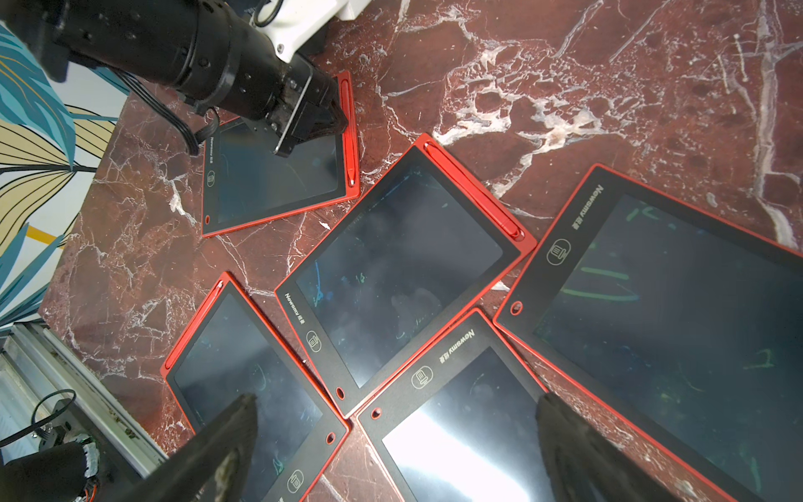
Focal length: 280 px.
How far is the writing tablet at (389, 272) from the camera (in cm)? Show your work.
True span: about 22.3 cm
Endpoints: (306, 350), (483, 186)
Apparent span = sqrt((483 - 306)^2 + (350 - 186)^2) = 241 px
Distance from the camera = focal length * true span / apparent span = 280 * 22.3 / 241 = 25.9 cm
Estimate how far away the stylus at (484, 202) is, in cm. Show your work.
True span: about 11.9 cm
Endpoints: (425, 143), (519, 237)
Apparent span = sqrt((519 - 425)^2 + (237 - 143)^2) = 133 px
Distance from the camera = focal length * true span / apparent span = 280 * 11.9 / 133 = 25.1 cm
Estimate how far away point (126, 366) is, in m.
0.37
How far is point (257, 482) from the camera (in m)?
0.28
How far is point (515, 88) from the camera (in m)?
0.26
